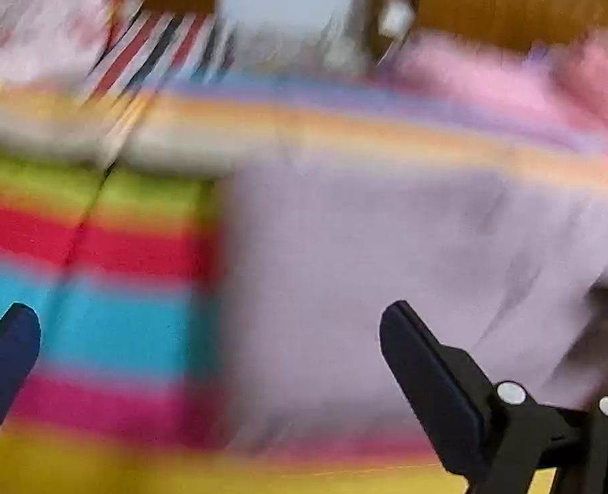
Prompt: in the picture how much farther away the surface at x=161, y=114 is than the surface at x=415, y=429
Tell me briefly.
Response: The gap is 0.211 m.

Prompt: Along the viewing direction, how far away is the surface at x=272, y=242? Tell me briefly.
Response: Its depth is about 0.286 m.

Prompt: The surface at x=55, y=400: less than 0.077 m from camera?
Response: no

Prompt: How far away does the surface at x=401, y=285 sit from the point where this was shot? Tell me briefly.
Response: Close to 0.286 m.

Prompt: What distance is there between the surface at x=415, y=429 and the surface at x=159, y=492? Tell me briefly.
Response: Best guess: 0.134 m.

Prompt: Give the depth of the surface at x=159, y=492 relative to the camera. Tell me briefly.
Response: 0.163 m, roughly.

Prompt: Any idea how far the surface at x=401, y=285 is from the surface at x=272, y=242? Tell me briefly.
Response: 0.095 m

